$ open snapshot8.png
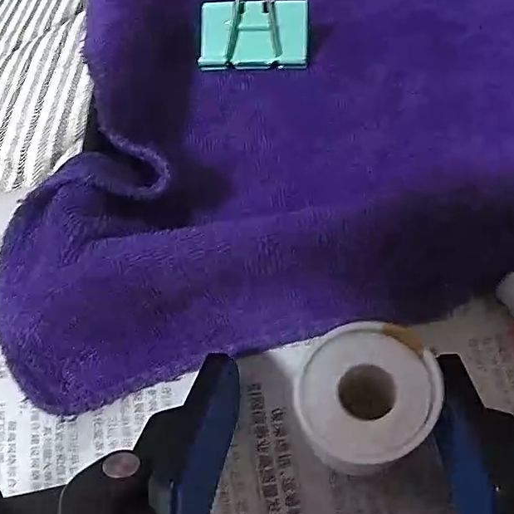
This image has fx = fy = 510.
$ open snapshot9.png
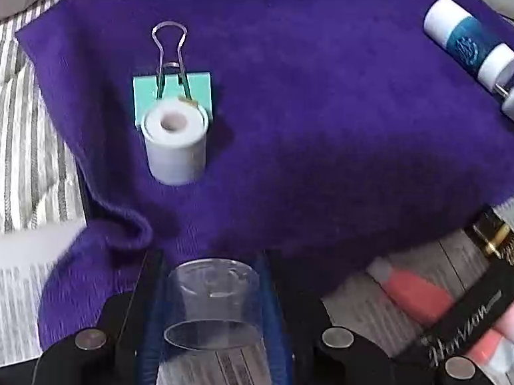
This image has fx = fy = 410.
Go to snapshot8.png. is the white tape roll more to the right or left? right
